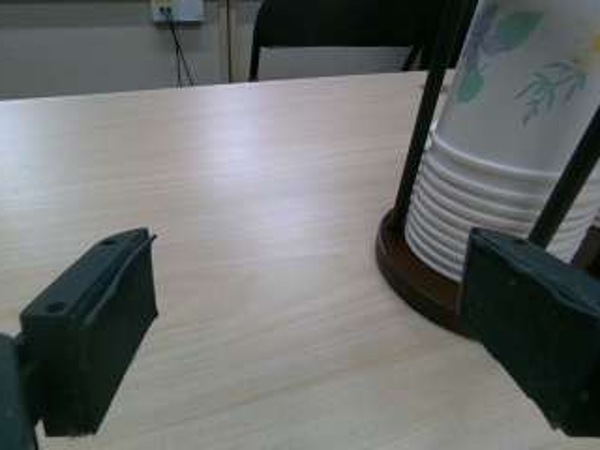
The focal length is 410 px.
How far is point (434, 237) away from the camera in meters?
0.184

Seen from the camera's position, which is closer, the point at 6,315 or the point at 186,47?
the point at 6,315

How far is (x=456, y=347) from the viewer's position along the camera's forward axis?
0.169 metres

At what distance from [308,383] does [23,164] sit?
26.6 cm

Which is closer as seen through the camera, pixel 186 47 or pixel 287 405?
pixel 287 405

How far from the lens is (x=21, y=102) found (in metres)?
0.397

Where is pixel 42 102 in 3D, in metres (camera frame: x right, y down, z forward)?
(-0.265, -0.127, 0.396)

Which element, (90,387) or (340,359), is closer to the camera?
(90,387)

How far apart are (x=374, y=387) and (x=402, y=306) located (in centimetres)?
4.6

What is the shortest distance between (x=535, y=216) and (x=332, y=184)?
141 millimetres

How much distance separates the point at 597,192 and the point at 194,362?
0.534 feet

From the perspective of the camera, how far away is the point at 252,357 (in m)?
0.157

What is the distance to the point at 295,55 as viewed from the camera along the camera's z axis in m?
1.417

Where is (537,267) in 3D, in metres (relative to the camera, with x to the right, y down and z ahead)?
(0.042, 0.008, 0.076)

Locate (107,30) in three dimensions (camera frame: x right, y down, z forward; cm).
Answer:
(-62.2, -62.9, 126.3)

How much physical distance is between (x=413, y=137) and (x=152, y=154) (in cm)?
20.3

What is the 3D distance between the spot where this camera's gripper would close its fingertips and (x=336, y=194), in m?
0.160

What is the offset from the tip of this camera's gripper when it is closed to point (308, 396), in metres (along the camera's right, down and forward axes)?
(0.003, 0.054, 0.031)

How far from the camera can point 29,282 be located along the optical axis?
0.596 ft

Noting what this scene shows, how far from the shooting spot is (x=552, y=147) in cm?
14.7

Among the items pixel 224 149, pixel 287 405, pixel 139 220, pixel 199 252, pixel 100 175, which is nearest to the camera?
pixel 287 405

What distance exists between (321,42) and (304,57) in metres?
0.470

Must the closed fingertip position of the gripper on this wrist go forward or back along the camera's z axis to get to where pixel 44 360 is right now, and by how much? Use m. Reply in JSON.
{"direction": "back", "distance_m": 0.055}

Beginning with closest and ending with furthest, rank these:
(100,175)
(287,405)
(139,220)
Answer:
(287,405) → (139,220) → (100,175)

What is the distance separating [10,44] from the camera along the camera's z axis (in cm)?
117.1

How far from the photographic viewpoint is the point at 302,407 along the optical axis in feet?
0.464

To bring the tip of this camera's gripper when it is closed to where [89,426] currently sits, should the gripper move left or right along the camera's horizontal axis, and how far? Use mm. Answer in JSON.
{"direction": "left", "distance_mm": 34}
